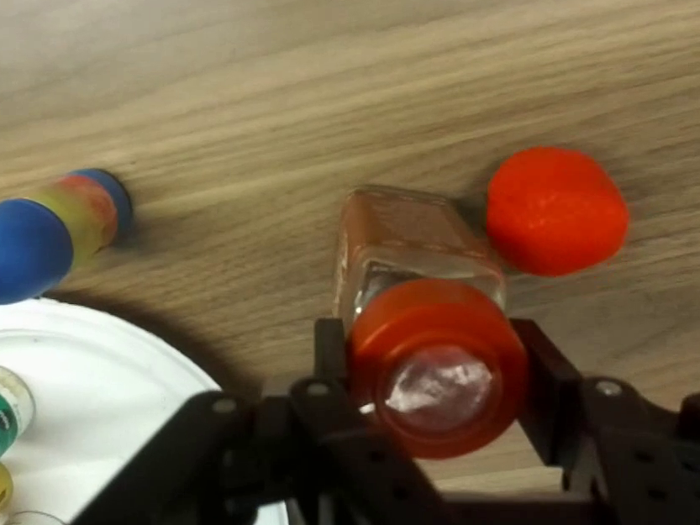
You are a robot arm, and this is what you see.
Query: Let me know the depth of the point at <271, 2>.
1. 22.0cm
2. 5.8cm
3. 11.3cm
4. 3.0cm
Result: 1
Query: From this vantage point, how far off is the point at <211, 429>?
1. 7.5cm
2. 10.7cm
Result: 2
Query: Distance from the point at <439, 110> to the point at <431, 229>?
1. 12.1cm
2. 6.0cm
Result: 2
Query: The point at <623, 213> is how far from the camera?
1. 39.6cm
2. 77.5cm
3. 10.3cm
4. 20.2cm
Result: 4
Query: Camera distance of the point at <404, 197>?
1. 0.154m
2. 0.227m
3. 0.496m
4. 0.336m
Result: 2
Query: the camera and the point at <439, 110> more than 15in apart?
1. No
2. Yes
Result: 1
